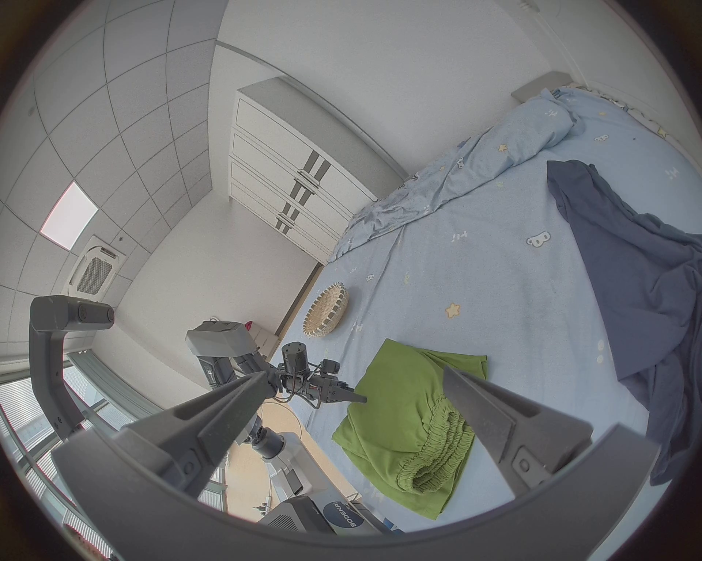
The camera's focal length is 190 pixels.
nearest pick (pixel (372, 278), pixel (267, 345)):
Pixel (372, 278).
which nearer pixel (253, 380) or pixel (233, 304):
Pixel (253, 380).
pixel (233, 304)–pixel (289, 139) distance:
3.10 metres.
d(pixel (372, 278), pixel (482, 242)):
0.45 metres.
